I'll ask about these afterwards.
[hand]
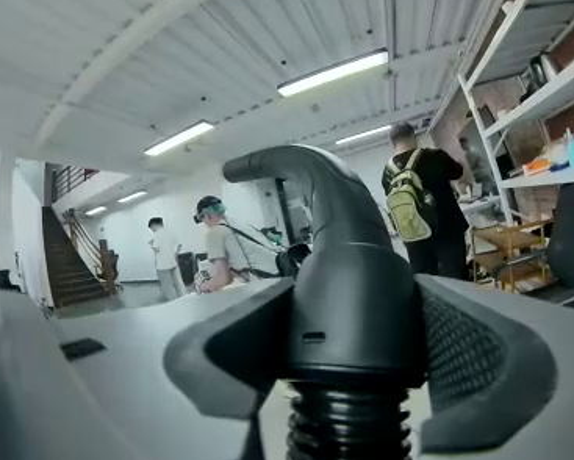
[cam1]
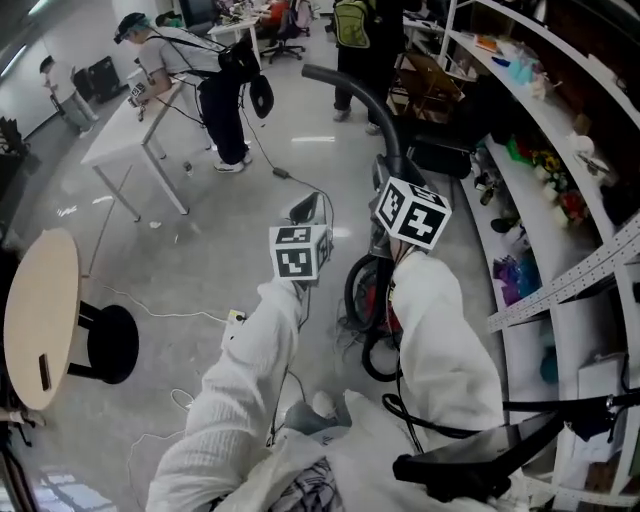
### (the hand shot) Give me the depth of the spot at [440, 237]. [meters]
1.41 meters.

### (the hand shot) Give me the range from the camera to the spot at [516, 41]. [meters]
0.66 meters.

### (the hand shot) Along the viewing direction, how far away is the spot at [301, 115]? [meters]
3.82 meters.

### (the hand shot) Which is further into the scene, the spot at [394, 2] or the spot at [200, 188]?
The spot at [200, 188].

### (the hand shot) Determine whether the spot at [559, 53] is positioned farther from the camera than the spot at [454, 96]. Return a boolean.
False

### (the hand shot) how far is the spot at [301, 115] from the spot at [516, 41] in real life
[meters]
3.49 meters.

